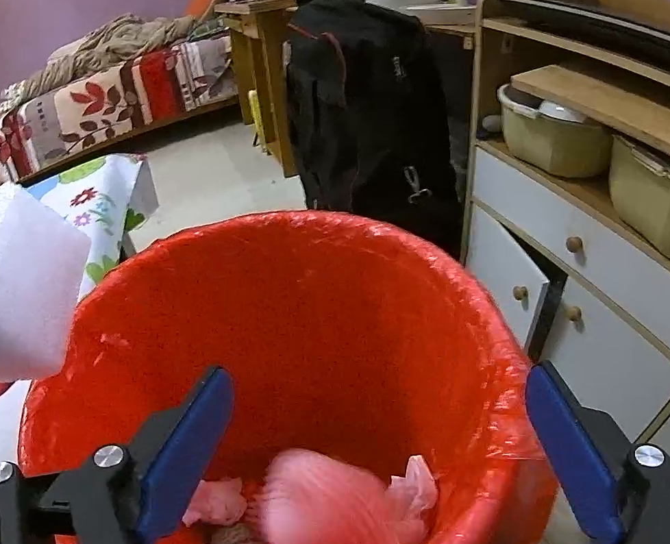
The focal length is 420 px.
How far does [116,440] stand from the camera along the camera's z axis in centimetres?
23.5

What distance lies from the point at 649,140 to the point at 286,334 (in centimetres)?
37.6

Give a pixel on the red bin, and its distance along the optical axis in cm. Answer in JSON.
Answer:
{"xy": [309, 288], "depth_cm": 29.3}

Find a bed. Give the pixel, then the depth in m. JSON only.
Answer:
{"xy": [104, 109], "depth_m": 1.914}

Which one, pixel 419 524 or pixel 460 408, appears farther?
pixel 419 524

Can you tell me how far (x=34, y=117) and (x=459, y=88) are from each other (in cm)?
221.8

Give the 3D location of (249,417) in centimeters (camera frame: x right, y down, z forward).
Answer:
(-7.6, 12.6, 34.7)

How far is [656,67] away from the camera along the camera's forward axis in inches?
12.46

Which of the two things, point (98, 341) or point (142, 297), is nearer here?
point (98, 341)

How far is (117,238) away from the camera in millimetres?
436

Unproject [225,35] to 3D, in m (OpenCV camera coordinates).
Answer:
(-0.627, -1.268, 1.990)

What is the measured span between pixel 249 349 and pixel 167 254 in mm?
97

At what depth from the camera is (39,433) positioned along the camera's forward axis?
0.17 m

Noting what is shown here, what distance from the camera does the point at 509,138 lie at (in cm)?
57.1

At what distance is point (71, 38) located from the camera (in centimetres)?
265.5

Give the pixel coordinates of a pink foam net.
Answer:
(327, 514)

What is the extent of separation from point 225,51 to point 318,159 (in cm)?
163.4

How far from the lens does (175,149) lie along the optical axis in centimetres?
216.3

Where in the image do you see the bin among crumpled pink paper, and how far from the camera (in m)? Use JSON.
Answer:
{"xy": [217, 500], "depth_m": 0.295}

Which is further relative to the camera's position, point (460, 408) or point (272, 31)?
point (272, 31)

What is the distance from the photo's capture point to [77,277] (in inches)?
6.11
